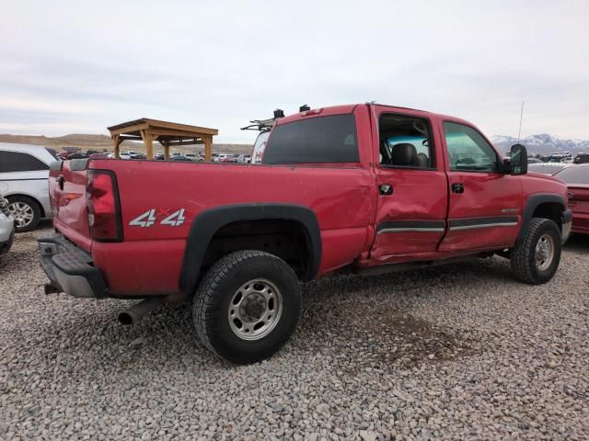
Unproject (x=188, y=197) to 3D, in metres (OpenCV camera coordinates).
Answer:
(-0.65, -0.14, 2.39)

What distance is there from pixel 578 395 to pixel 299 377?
1.73 m

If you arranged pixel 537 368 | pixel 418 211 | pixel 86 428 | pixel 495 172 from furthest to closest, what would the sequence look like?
pixel 495 172 > pixel 418 211 > pixel 537 368 > pixel 86 428

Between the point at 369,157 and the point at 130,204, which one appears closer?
the point at 130,204

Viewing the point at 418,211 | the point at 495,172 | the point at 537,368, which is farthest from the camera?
the point at 495,172

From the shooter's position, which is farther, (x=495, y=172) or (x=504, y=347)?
(x=495, y=172)

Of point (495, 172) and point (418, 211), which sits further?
point (495, 172)

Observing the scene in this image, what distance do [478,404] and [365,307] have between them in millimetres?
1539

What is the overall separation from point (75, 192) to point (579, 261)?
255 inches

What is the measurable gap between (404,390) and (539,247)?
314cm

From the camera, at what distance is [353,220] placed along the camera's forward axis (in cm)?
309

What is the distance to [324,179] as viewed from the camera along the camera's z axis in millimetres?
2898

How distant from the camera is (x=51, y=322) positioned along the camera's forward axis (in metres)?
3.41

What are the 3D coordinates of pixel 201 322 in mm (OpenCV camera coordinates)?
(-602, 662, 2533)

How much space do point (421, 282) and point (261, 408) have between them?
9.49ft

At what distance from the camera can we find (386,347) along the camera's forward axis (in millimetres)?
2988

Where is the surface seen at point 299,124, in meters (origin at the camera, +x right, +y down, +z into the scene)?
(0.05, -0.95, 3.90)

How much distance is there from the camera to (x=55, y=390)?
245 cm

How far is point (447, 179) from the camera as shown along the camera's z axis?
3631 mm

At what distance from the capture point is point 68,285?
2326 millimetres

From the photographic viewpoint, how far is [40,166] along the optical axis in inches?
310

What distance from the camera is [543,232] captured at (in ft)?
14.9

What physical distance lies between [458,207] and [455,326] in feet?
3.64
